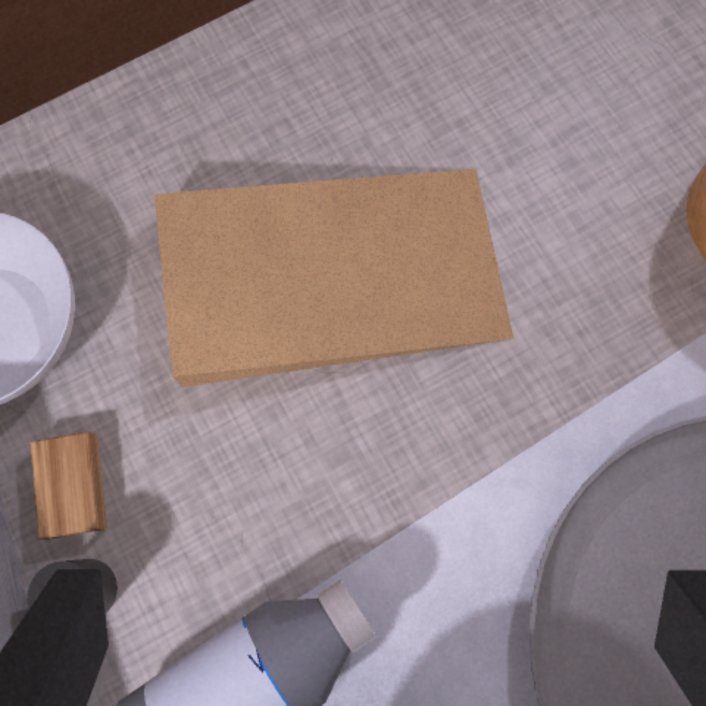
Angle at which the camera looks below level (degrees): 76 degrees
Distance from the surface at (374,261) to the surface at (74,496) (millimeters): 201 mm
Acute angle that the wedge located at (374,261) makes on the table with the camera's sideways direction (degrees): 9 degrees
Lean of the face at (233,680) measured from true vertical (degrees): 74 degrees
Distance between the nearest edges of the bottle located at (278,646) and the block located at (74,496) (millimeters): 75 mm
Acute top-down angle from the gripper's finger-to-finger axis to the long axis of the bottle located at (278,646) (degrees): 33 degrees
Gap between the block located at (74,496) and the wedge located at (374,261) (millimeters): 52 mm
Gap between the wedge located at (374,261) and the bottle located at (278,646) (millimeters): 110 mm
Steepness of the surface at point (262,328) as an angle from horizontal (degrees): 8 degrees
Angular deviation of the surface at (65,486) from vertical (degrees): 90 degrees
